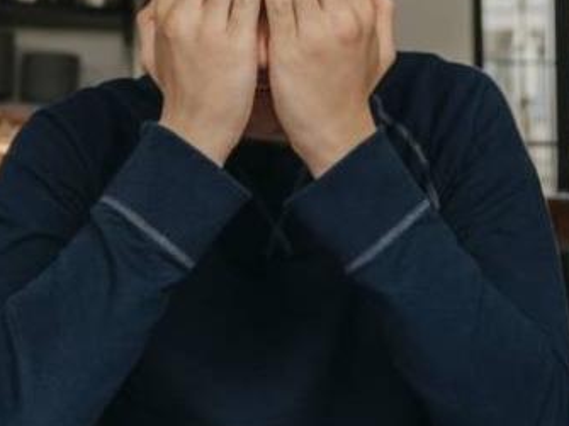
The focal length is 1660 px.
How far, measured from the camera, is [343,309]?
1.34 metres

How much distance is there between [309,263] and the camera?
134 centimetres

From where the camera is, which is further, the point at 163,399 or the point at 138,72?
the point at 138,72

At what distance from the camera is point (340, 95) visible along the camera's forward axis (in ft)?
3.84

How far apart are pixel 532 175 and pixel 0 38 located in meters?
5.84

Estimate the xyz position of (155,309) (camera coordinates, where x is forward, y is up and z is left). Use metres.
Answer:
(1.13, -0.07, 0.09)

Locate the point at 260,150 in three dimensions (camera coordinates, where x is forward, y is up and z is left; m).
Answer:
(1.39, 0.05, 0.02)

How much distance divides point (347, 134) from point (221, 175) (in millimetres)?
101

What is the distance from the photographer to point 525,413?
1176 millimetres

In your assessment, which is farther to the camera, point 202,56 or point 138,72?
point 138,72

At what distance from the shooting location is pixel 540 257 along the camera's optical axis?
4.26ft

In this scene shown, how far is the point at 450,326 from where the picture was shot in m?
1.12

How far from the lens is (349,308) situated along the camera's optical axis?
1.34 m

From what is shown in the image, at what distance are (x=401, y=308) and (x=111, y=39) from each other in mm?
6569

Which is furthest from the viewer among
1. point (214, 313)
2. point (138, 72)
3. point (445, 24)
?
point (445, 24)

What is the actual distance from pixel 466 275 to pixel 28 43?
652cm

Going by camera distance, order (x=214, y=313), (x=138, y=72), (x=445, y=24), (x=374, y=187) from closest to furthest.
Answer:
(x=374, y=187) < (x=214, y=313) < (x=138, y=72) < (x=445, y=24)

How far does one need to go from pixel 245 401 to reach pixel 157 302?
20 centimetres

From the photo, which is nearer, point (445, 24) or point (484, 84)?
point (484, 84)

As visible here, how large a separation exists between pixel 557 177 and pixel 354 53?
829 centimetres

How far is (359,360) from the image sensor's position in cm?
134

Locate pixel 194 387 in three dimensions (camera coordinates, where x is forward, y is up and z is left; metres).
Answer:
(1.30, -0.14, 0.07)

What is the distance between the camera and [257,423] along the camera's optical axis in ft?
4.24
